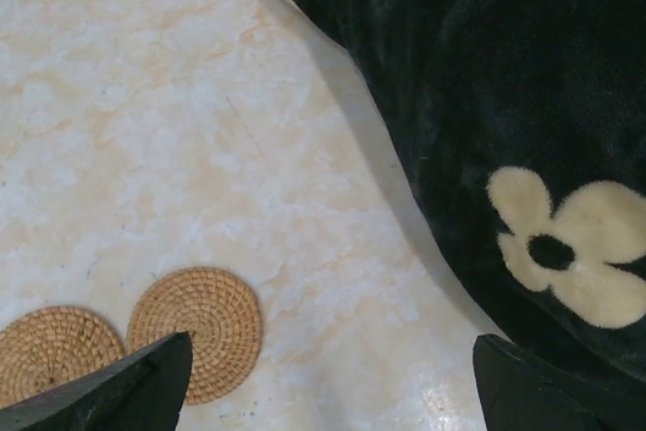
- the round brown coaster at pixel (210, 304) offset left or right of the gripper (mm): left 93
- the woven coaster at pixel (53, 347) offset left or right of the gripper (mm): left 204
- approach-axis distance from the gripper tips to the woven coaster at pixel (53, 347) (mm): 102
